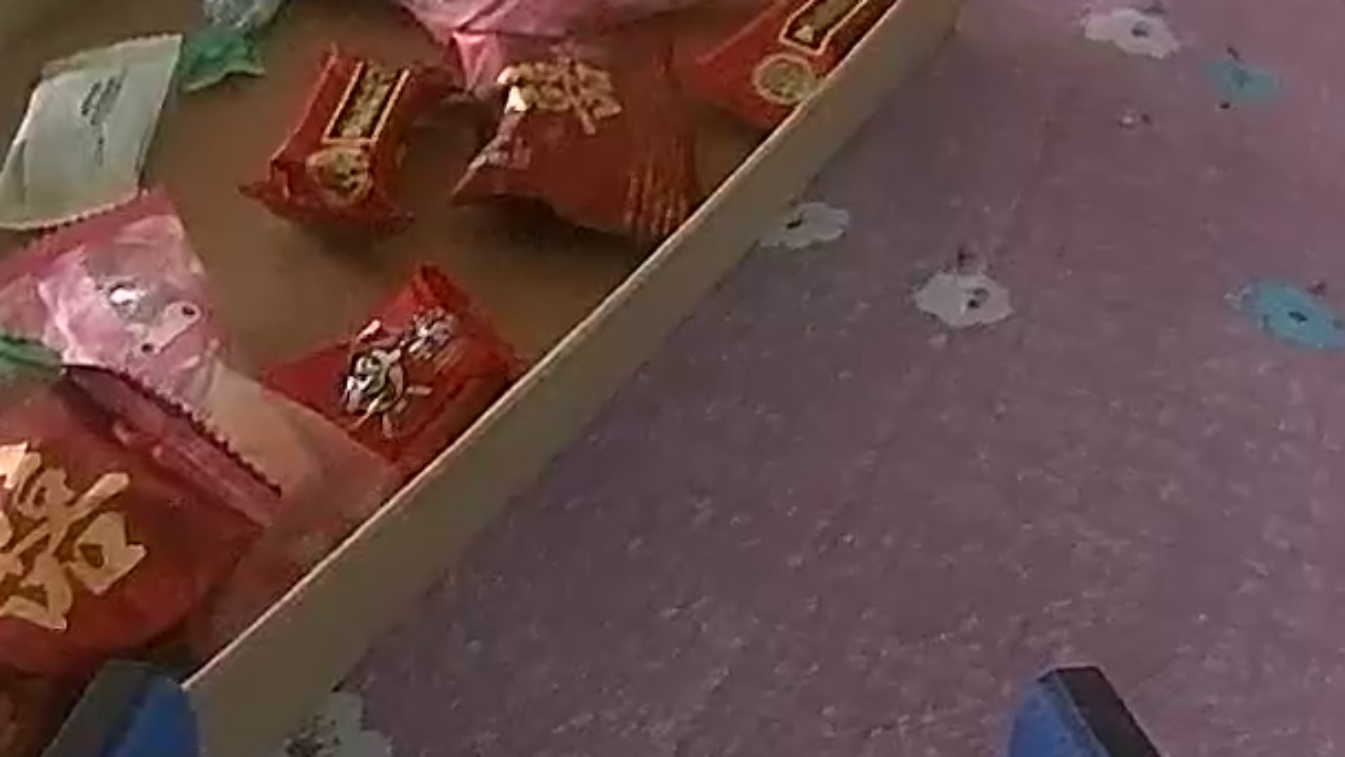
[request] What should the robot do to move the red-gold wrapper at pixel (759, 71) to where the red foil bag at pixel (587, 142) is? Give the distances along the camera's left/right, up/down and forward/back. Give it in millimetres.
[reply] left by 38 millimetres, down by 21 millimetres, back by 37 millimetres
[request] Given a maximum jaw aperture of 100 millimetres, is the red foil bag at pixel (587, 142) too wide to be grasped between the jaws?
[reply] no
